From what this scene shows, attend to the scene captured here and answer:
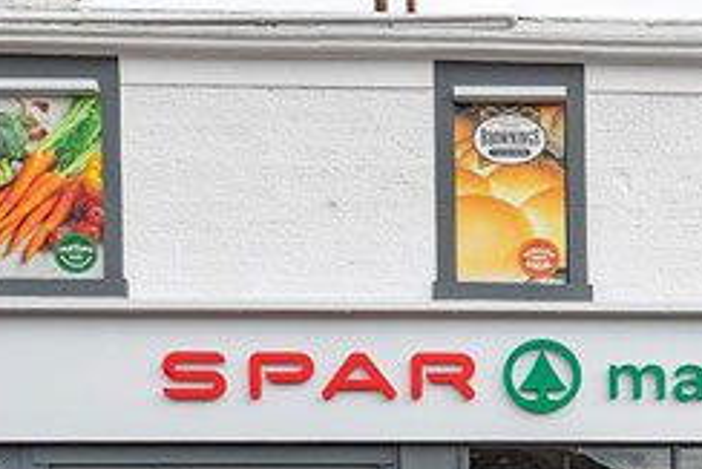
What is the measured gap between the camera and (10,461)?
871 centimetres

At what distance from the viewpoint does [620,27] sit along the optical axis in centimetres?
824

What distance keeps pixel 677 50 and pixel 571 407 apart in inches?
139

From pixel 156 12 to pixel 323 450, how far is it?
4.46 metres

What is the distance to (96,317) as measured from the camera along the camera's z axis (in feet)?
28.2

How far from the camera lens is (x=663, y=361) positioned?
25.1 feet

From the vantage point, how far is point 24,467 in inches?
341

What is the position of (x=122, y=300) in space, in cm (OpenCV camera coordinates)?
(-203, 64, 853)

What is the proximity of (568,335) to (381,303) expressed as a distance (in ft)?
5.80

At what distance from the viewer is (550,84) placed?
8.26 meters

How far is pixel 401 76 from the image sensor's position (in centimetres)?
853

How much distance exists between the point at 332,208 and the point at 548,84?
2384mm

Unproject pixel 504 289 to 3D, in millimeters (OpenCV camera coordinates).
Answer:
(1471, 517, 8107)

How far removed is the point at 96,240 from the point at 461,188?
11.5ft

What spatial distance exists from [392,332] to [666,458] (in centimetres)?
287

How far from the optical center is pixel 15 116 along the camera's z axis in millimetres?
9148

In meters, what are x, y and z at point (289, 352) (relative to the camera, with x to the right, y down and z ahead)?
(-0.53, 1.11, 8.25)

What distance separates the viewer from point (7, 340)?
8.70m
